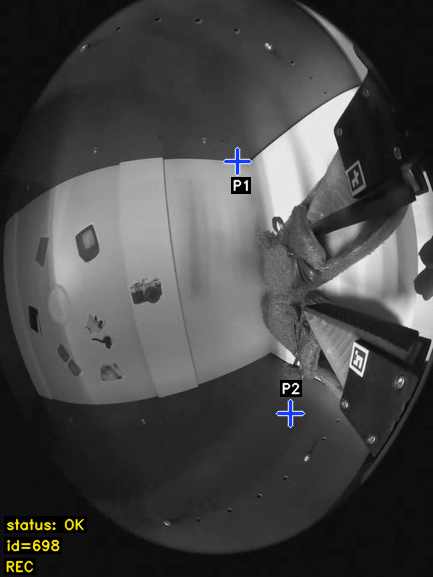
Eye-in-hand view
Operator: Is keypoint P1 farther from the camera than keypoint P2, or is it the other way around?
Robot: Keypoint P1.
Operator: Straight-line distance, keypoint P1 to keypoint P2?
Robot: 14 in.
